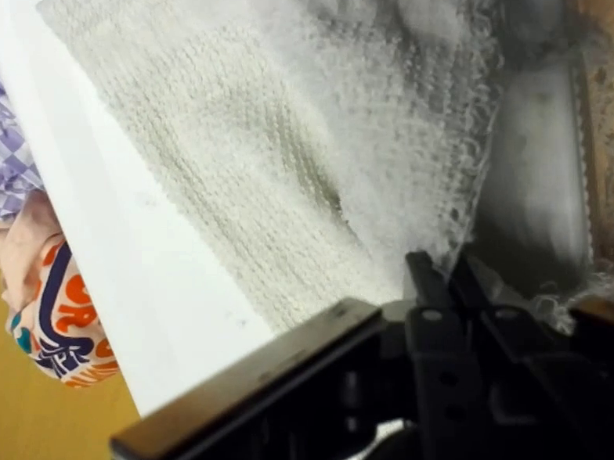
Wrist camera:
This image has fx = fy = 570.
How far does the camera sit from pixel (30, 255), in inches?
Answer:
19.0 inches
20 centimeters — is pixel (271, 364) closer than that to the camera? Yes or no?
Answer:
yes
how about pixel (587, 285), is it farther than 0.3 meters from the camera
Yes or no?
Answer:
no
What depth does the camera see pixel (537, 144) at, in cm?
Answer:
20.5 centimeters
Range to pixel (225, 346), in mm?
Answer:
316 millimeters
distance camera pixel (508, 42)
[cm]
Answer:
20.2 centimeters
